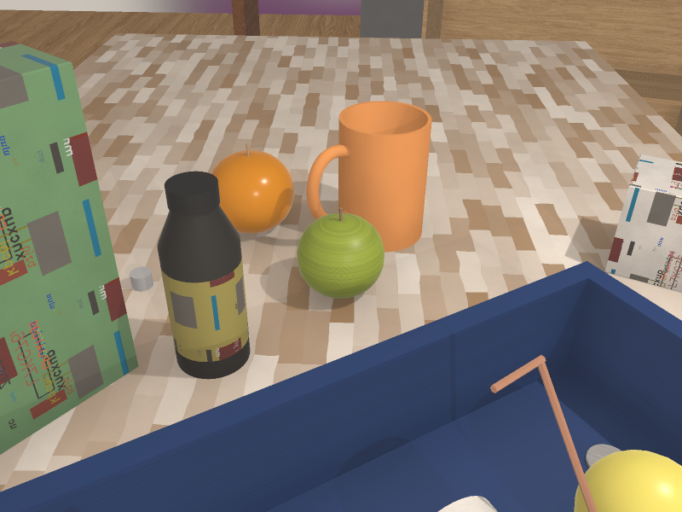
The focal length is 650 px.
Estimate depth: the cap at column 141, row 278. I need it in inches. Just the number. 19.5
Please report the distance between the lens and the mug at column 379, row 169. I need it in inches. Just the number. 20.0
Range to the bottle at column 203, row 278? I need it in inches. Just the number. 14.9
Tell me if pixel column 309, row 491 is beyond 7 in from the camera. True or false? True.
